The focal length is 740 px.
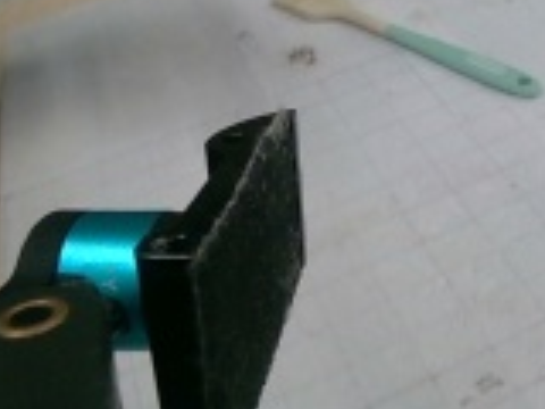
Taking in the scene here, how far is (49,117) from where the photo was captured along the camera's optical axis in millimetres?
449

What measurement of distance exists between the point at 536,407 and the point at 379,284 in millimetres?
79

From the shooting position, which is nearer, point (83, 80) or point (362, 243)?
point (362, 243)

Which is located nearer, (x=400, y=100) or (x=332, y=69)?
(x=400, y=100)

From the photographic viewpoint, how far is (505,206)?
0.299 metres

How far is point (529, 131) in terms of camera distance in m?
0.328

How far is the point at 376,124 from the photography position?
1.189 ft

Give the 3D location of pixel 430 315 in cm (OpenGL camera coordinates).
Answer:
(5.9, -4.1, -27.3)

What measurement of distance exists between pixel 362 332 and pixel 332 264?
0.038 meters

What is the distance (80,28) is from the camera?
52.4 centimetres

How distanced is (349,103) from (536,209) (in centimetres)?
12.4

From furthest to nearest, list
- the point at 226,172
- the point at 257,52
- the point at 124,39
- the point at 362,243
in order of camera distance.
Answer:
the point at 124,39 > the point at 257,52 > the point at 362,243 > the point at 226,172

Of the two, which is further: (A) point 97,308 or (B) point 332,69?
(B) point 332,69

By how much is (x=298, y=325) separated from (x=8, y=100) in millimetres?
272

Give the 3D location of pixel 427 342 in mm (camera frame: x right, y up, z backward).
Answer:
(56, -49, -265)

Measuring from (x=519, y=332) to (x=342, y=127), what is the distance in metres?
0.150

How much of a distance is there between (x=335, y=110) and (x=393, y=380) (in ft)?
0.536

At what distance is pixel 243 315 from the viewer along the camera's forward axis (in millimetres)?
86

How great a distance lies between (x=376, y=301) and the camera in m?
0.285

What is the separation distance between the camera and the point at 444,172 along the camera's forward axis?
12.77 inches

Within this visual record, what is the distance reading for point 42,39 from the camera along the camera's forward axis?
1.725ft

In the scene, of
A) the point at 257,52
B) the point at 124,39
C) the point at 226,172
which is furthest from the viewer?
the point at 124,39

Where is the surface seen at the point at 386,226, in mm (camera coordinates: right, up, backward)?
(48, -9, -311)
